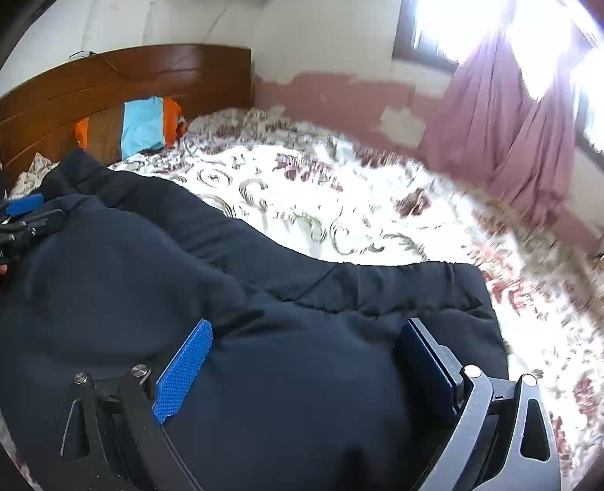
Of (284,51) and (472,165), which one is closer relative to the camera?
(472,165)

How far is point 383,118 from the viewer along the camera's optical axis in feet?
3.025

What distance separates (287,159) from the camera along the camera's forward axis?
1.640 feet

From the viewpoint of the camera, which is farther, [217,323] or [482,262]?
[482,262]

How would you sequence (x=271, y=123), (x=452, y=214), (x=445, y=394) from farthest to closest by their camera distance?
(x=271, y=123) → (x=452, y=214) → (x=445, y=394)

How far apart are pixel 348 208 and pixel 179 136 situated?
0.861m

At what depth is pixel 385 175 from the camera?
2.141ft

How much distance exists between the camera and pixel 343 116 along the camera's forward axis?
40.80 inches

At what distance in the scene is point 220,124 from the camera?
1.036 m

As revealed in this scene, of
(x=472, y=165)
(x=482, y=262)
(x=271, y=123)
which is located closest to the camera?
(x=482, y=262)

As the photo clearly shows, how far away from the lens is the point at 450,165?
78.2 cm

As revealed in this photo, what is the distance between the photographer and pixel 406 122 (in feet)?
2.838

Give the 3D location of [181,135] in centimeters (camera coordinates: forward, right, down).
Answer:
(87.9, -53.0, -49.0)

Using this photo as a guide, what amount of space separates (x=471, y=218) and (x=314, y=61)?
106.1cm

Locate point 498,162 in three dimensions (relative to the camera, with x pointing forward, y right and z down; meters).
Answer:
(0.631, 0.738, -0.324)

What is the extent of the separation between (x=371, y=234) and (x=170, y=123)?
918mm

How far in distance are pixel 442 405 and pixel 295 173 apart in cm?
44.6

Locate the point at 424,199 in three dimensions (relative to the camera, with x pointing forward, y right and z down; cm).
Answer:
(52.3, 29.8, -11.5)

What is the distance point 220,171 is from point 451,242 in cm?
41.8

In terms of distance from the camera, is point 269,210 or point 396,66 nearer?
point 269,210

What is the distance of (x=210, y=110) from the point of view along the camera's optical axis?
107.9 centimetres

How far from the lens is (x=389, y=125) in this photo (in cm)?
92.1

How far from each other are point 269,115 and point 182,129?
0.432 metres
